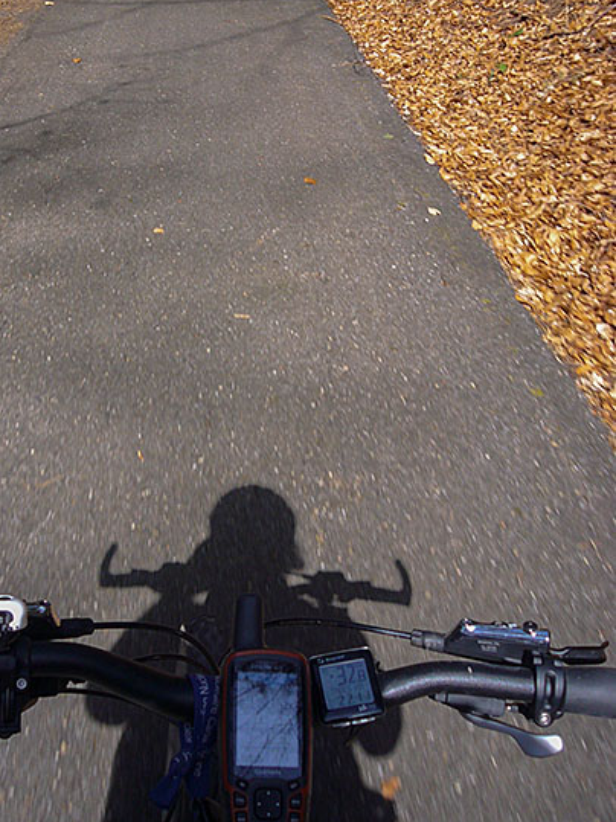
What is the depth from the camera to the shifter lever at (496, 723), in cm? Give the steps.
Edge pixels: (448, 693), (557, 755)
Actual span across the line of sight ≈ 8.8 cm
Span in the image = sqrt((557 - 448)^2 + (755 - 693)^2) = 125 px
Focal length ≈ 860 px
Distance = focal length * actual span / span in the image = 860 * 8.8 / 125 = 60.5 cm
